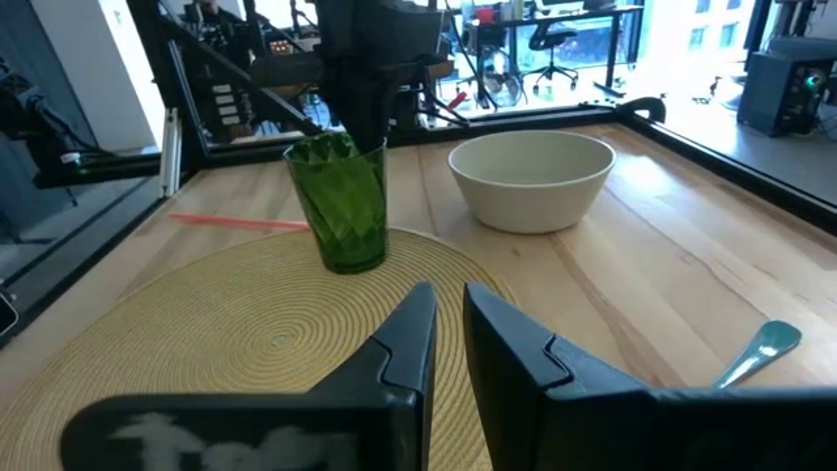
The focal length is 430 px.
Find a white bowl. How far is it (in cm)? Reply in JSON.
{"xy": [530, 174], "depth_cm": 51.7}
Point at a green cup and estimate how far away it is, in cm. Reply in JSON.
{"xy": [338, 174], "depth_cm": 33.1}
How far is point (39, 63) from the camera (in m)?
3.177
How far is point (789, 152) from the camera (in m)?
2.569
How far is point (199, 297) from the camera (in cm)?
38.4
